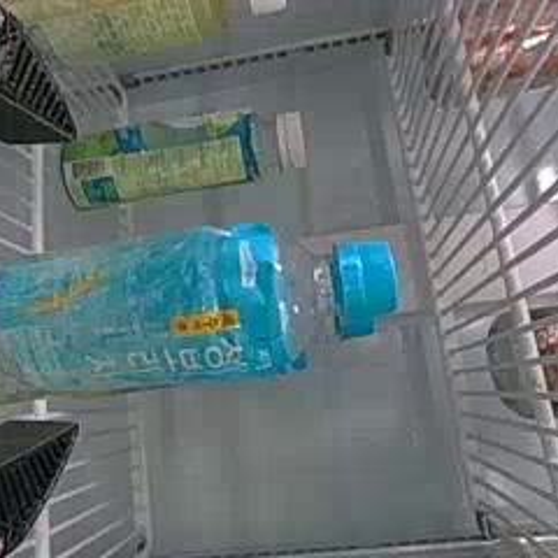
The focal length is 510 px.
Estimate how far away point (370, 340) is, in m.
0.468
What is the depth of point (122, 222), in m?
0.502
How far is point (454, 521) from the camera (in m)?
0.418
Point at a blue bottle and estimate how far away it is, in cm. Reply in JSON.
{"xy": [205, 305], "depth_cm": 18.5}
